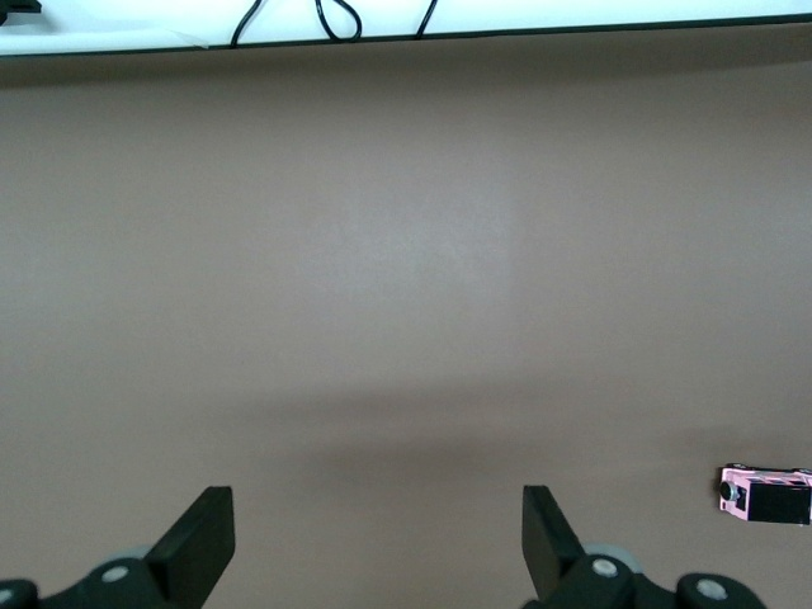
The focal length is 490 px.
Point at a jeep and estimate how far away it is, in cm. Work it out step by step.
Location: (765, 495)
Endpoints: (763, 521), (767, 469)
Apparent size = sqrt((767 - 763)^2 + (521 - 469)^2) = 52 px
Actual size: about 5.8 cm
Depth = focal length * actual size / apparent size = 490 * 5.8 / 52 = 54.7 cm
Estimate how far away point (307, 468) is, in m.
0.579
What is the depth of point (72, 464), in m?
0.577
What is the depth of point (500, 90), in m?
0.583
